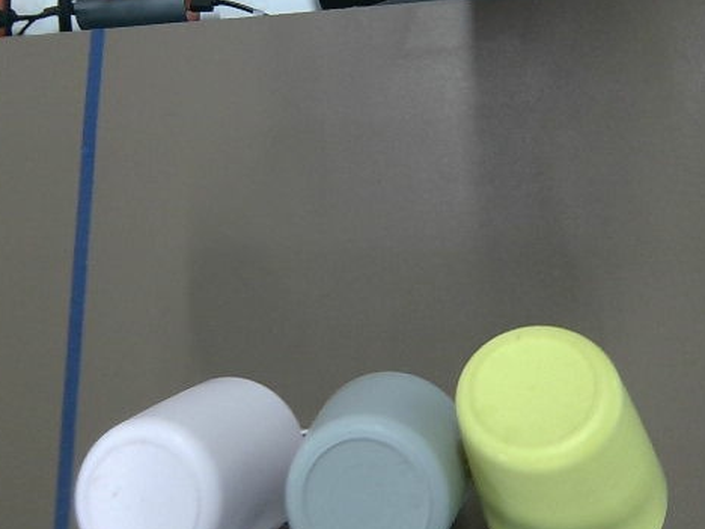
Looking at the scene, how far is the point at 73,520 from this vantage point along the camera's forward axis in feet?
1.380

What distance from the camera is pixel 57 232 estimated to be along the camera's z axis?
448 millimetres

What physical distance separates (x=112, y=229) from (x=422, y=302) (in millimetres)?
201

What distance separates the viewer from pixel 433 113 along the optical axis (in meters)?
0.417

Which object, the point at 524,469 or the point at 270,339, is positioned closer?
the point at 524,469

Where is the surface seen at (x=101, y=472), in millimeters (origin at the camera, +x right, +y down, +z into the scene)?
(-89, 74, 253)

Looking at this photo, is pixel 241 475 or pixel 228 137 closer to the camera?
pixel 241 475

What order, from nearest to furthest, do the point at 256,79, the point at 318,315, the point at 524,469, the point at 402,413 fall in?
1. the point at 524,469
2. the point at 402,413
3. the point at 318,315
4. the point at 256,79

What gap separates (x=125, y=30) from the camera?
46.0 cm

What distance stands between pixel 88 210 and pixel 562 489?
0.338m

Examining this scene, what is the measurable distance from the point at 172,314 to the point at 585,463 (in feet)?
0.897

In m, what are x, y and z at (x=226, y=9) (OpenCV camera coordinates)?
(-0.102, -0.206, 0.558)

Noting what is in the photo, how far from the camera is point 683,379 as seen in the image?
14.72 inches

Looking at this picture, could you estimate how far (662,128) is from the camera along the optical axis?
1.289 feet

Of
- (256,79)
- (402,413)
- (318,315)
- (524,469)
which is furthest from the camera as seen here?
(256,79)

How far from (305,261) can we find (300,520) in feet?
0.645

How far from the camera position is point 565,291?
1.280 feet

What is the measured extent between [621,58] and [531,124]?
6.5 cm

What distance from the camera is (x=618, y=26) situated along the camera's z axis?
405mm

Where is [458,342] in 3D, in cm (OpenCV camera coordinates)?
(6.0, 4.4, 39.6)

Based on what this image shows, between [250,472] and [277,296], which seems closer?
[250,472]

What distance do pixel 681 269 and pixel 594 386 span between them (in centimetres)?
18.2

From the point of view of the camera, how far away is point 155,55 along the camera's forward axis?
0.454 metres
